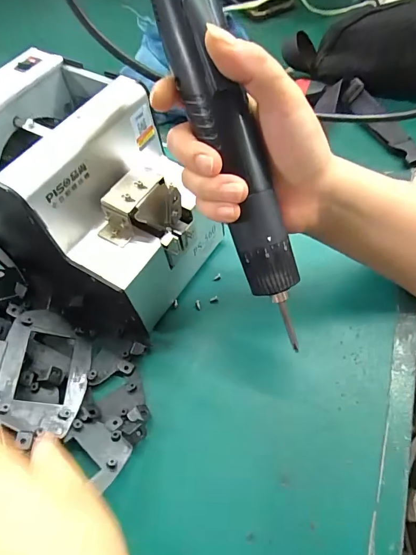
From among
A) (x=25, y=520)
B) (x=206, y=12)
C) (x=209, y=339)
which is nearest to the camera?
(x=25, y=520)

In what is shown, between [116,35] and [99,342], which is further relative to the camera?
[116,35]

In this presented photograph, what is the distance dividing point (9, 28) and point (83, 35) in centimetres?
15.9

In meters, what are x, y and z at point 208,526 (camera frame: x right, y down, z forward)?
(0.001, 0.170, 0.250)

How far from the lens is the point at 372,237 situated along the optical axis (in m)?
0.268

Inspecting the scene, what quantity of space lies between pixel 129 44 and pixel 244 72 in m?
0.822

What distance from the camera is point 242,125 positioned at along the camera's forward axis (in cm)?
22.1

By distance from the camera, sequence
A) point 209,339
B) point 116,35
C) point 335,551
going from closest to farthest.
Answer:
point 335,551 → point 209,339 → point 116,35

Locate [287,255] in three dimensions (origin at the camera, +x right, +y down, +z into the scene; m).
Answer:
(0.050, -0.013, 0.233)

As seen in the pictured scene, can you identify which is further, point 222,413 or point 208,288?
point 208,288

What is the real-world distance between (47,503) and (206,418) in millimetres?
139

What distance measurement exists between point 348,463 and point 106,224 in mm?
247

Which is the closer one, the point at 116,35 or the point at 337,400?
the point at 337,400

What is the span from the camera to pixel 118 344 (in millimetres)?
319

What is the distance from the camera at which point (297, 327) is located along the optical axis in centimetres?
32.0

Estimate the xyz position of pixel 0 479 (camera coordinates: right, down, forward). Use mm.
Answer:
(-92, 91, 169)

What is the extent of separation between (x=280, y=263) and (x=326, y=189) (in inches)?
2.24

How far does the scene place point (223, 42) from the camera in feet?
0.621

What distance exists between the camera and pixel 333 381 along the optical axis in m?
0.289

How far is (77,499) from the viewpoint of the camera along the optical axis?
0.168 metres

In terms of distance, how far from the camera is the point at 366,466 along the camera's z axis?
25.5cm

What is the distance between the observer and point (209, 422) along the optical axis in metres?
0.281

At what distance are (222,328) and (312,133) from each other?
172mm
